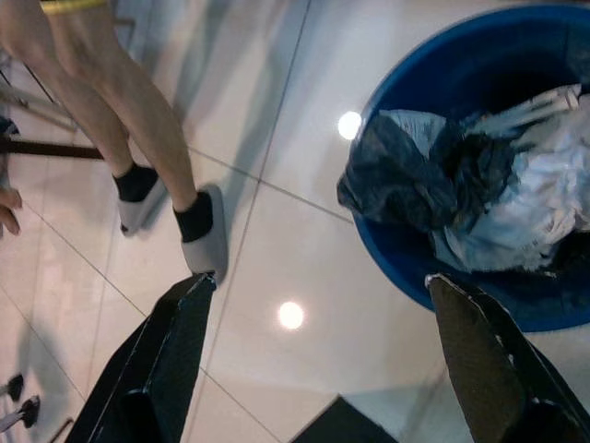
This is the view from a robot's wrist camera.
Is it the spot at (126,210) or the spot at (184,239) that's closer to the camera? The spot at (184,239).
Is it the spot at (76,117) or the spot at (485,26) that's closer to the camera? The spot at (485,26).
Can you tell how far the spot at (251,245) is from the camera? Approximately 87.0 centimeters.
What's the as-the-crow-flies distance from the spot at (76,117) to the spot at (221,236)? Approximately 38.9 centimeters.
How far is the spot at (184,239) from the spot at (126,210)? Approximately 25.1 centimeters.
